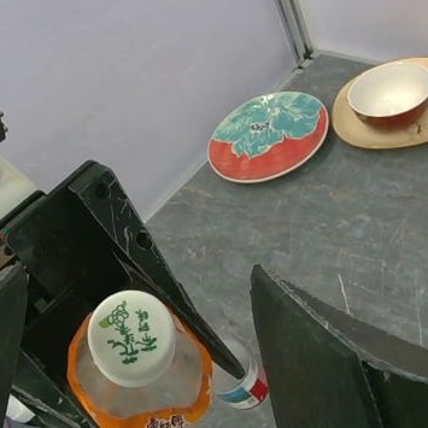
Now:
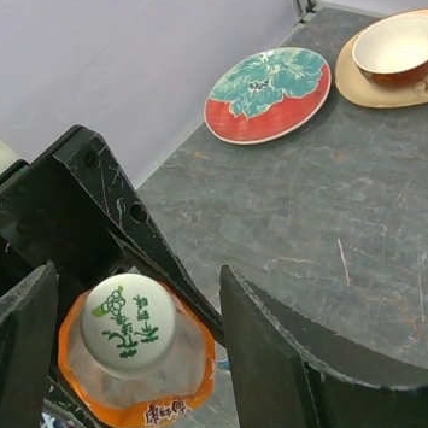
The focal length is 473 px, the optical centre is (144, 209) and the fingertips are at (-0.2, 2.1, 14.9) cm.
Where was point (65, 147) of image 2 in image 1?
[79, 180]
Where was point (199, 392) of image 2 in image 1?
[196, 405]
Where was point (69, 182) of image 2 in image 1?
[81, 211]
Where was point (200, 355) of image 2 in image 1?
[197, 370]
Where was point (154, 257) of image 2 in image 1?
[158, 281]
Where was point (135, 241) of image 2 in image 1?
[140, 266]
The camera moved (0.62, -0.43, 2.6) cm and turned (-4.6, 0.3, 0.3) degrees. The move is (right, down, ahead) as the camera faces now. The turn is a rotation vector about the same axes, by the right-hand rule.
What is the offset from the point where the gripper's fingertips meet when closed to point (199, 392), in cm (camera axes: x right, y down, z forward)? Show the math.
Same point in image 1: (196, 405)
Lens distortion: small
With the camera's turn undone = (196, 405) rotated by (4.6, -0.3, -0.3) degrees = (193, 361)
Shift in y = 361 − 392 = -31 px
Pixels from centre = 361 − 209 = 152 px
Depth = (focal length × move down − pixels from centre × move ahead) / shift = (473 × (-0.43) − 152 × 2.6) / (-31) = (-203.39 − 395.2) / (-31) = -598.59 / (-31) = 19.3 cm
Right of the camera = (x − centre x) × depth / focal length = (199 − 144) × 19.3 / 473 = 2.2 cm
Down from the camera = (y − centre y) × depth / focal length = (392 − 209) × 19.3 / 473 = 7.5 cm
Offset = (right, down, depth) − fingertips = (2.2, 7.5, 19.3) − (-0.2, 2.1, 14.9) = (2.4, 5.4, 4.4) cm
Between the fingers? no
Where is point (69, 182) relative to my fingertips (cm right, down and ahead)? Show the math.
Same point in image 1: (81, 211)
Lens distortion: small
With the camera's turn undone = (81, 211) rotated by (4.6, -0.3, -0.3) degrees = (78, 173)
Shift in x = 78 − 69 = 9 px, too small to triangulate
Depth by eye ≈ 22.1 cm
Right of the camera = (x − centre x) × depth / focal length = (69 − 144) × 22.1 / 473 = -3.5 cm
Down from the camera = (y − centre y) × depth / focal length = (182 − 209) × 22.1 / 473 = -1.3 cm
Offset = (right, down, depth) − fingertips = (-3.5, -1.3, 22.1) − (-0.2, 2.1, 14.9) = (-3.3, -3.4, 7.2) cm
Between the fingers? no
